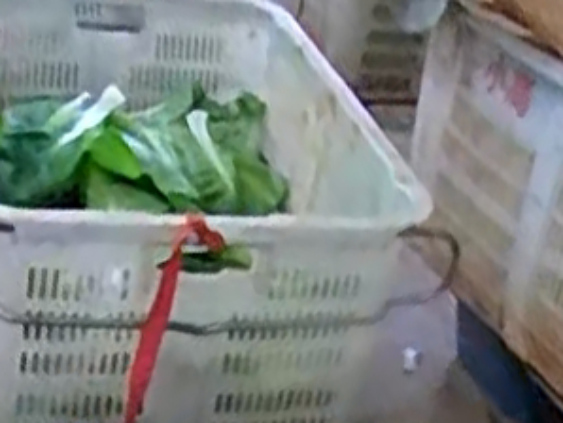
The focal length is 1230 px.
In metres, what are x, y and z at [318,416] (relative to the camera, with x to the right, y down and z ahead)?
(0.039, 0.217, 1.297)

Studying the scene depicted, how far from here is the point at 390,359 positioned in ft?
5.26

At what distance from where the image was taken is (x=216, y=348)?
1.23 meters

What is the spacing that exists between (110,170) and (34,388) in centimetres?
31.4

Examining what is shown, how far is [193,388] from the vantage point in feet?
4.07

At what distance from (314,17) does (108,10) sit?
679 mm

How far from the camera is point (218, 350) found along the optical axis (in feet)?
4.03

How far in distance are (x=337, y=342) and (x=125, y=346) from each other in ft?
0.77

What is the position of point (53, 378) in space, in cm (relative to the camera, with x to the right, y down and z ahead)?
(-22.0, 16.1, 117.3)

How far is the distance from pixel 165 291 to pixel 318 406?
256mm

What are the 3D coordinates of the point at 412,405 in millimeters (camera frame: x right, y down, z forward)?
(171, 252, 1601)

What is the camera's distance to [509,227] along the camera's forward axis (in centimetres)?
137.9

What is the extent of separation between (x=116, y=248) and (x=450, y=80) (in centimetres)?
50.4

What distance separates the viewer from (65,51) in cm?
169.2

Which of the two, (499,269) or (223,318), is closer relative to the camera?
(223,318)

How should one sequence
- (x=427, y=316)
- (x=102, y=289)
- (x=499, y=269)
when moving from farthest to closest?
(x=427, y=316) > (x=499, y=269) > (x=102, y=289)

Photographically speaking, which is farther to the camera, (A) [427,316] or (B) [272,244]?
(A) [427,316]

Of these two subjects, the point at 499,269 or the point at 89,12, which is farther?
the point at 89,12

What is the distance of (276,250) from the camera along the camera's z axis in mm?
1186

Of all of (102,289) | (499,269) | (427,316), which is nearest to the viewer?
(102,289)

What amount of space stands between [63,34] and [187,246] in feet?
2.14

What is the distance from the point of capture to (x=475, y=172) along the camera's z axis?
4.589ft

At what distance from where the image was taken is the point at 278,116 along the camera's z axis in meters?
1.81
